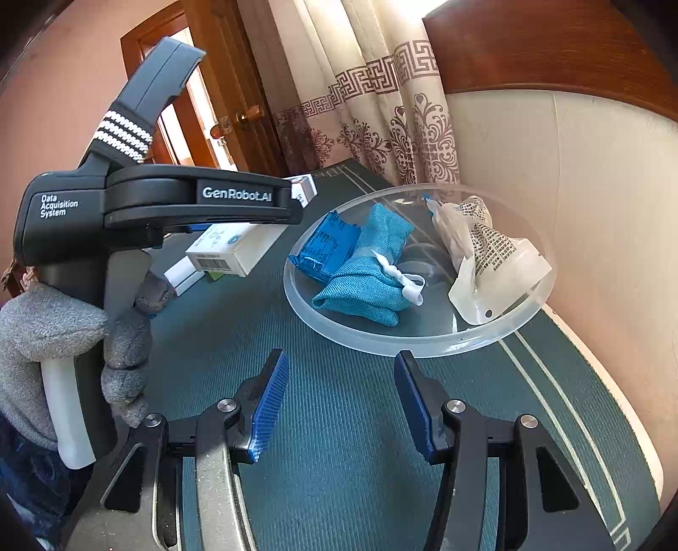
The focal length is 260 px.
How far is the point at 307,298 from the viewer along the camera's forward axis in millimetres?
184

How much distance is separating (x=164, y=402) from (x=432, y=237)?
30.4cm

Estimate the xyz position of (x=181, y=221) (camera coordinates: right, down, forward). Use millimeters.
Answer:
(-59, -25, 82)

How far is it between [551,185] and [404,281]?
0.17 metres

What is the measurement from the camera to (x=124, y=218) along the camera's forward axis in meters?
0.06

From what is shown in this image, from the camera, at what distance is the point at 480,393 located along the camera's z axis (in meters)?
0.13

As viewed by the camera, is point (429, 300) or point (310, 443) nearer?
point (310, 443)

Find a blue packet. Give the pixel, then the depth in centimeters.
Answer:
(326,246), 21.6 centimeters

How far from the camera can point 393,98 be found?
258 mm

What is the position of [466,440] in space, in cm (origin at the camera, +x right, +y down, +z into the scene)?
(3.6, 4.4, 5.8)

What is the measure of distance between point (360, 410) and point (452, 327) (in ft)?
0.27

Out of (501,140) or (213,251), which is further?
(501,140)

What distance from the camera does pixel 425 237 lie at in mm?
256

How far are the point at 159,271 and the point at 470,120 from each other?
0.56 metres

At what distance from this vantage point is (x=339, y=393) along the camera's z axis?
15.5 centimetres

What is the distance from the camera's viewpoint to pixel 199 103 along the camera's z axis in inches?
77.72

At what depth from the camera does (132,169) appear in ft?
0.20

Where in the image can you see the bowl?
(403, 346)

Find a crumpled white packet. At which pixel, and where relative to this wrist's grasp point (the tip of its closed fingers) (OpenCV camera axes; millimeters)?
(482, 254), offset (101, -59, 35)

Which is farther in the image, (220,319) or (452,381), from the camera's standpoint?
(220,319)

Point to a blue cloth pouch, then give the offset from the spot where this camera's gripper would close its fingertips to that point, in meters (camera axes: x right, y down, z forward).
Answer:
[368, 279], offset (0.018, -0.041, 0.037)
